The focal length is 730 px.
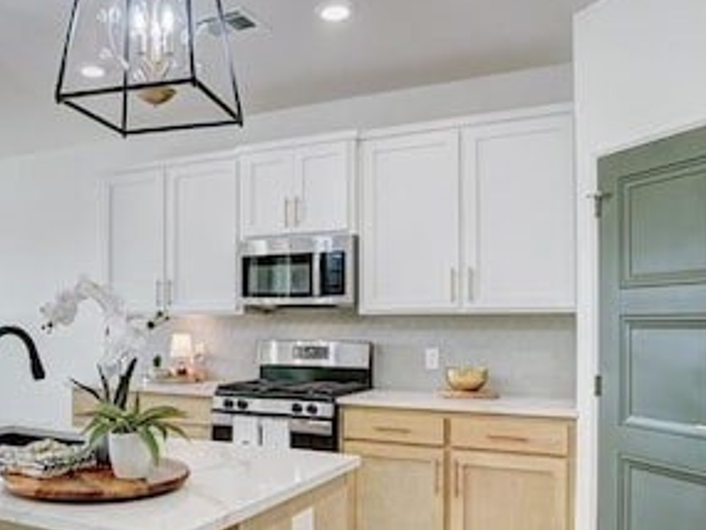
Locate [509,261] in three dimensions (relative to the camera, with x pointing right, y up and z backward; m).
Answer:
(0.78, 0.00, -4.02)

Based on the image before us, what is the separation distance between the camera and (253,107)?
4.96m

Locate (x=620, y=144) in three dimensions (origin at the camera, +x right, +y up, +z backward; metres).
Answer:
(1.10, 0.49, -3.40)

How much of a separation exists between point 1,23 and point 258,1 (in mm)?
1234

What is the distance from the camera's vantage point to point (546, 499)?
141 inches

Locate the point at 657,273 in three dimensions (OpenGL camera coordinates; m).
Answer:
(1.19, -0.05, -3.19)

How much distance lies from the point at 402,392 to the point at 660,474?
1.61 meters

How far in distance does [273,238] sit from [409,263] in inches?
33.2

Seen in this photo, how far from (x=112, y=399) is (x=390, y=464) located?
7.66 ft

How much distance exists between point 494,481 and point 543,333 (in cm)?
96

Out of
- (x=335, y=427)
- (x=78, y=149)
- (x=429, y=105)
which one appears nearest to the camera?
(x=335, y=427)

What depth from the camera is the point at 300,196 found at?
4.45 m

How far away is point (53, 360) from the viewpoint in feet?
18.5

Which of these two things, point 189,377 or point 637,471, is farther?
point 189,377

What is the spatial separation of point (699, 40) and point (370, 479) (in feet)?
8.04

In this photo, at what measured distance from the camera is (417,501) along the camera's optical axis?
3.81 metres

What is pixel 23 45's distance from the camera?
3.64 metres

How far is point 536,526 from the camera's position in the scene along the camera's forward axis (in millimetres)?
3597

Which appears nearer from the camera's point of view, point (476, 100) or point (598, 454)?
point (598, 454)

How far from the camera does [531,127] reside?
13.2 feet

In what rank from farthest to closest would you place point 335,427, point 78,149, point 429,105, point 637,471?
1. point 78,149
2. point 429,105
3. point 335,427
4. point 637,471

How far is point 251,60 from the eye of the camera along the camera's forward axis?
4081 millimetres

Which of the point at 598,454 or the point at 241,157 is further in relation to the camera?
the point at 241,157
